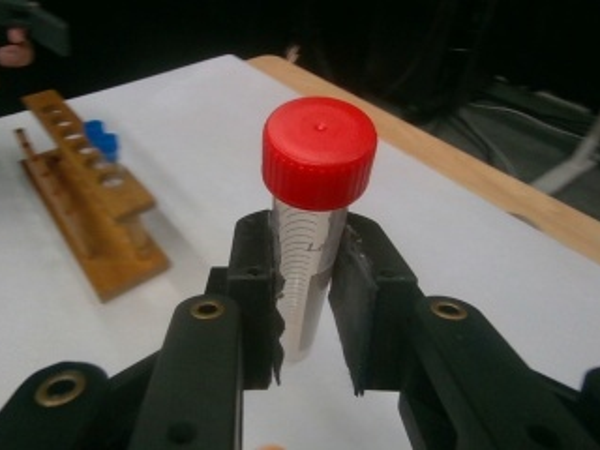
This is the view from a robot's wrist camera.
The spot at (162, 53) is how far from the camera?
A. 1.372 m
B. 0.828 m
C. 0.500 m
A.
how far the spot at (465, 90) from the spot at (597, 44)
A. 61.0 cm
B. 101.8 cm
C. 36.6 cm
A.
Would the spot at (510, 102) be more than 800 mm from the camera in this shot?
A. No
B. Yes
B.
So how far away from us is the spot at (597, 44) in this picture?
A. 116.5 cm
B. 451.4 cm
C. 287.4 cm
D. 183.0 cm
D.
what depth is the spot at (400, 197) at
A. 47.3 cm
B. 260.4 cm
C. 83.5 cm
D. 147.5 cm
A.
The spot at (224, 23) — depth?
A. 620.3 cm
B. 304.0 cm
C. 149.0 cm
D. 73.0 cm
C.
